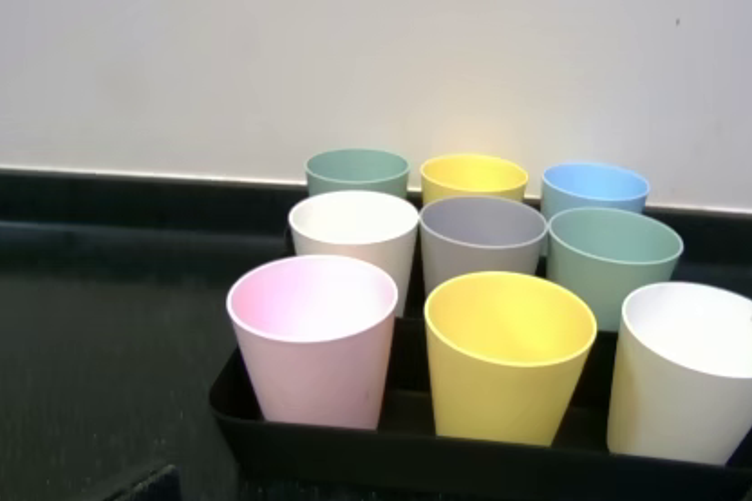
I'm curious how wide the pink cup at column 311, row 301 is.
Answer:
0.07 metres
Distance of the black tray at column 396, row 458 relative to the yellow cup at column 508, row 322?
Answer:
0.09 metres
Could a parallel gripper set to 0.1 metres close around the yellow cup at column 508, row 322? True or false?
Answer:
true
